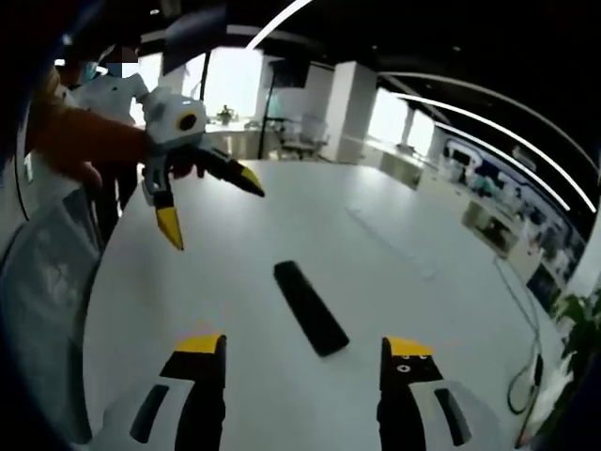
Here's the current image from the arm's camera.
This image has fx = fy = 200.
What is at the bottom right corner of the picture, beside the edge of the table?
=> It is a plant with green leaves.
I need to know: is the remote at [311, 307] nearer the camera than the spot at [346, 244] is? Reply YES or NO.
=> YES
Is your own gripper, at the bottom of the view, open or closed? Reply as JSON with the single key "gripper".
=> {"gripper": "open"}
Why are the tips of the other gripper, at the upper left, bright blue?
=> They aren't blue; the tips of that gripper are yellow.
